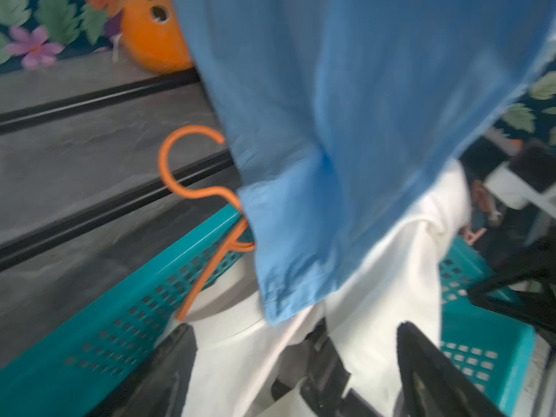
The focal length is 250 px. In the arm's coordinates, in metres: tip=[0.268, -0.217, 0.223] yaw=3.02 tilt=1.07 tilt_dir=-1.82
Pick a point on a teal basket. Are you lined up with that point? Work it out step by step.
Teal basket: at (63, 376)
Going straight down, the gripper lands at: (262, 355)
Error right in the picture ≈ -0.128 m
Error up in the picture ≈ -0.013 m
Picture right, in the arm's axes = (cos(yaw), sin(yaw)) = (cos(3.02), sin(3.02)) = (-0.993, 0.121)
Picture up, in the arm's axes = (-sin(yaw), cos(yaw)) = (-0.121, -0.993)
Move = error right × picture right + error up × picture up = -0.128 × (-0.993, 0.121) + (-0.013) × (-0.121, -0.993) = (0.129, -0.003) m
New position = tip + move = (0.268, -0.217) + (0.129, -0.003) = (0.397, -0.220) m
Distance to move = √(0.129² + (-0.003)²) = 0.129 m
Lined up (within 0.02 m)? 0.129 ≥ 0.02, so no
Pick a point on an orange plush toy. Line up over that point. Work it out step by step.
Orange plush toy: at (152, 40)
Going straight down, the gripper lands at: (262, 355)
Error right in the picture ≈ -0.180 m
Error up in the picture ≈ 0.346 m
Picture right, in the arm's axes = (cos(yaw), sin(yaw)) = (cos(3.02), sin(3.02)) = (-0.993, 0.121)
Picture up, in the arm's axes = (-sin(yaw), cos(yaw)) = (-0.121, -0.993)
Move = error right × picture right + error up × picture up = -0.180 × (-0.993, 0.121) + 0.346 × (-0.121, -0.993) = (0.137, -0.365) m
New position = tip + move = (0.268, -0.217) + (0.137, -0.365) = (0.405, -0.582) m
Distance to move = √(0.137² + (-0.365)²) = 0.390 m
Lined up before moving (within 0.02 m)? 0.390 ≥ 0.02, so no
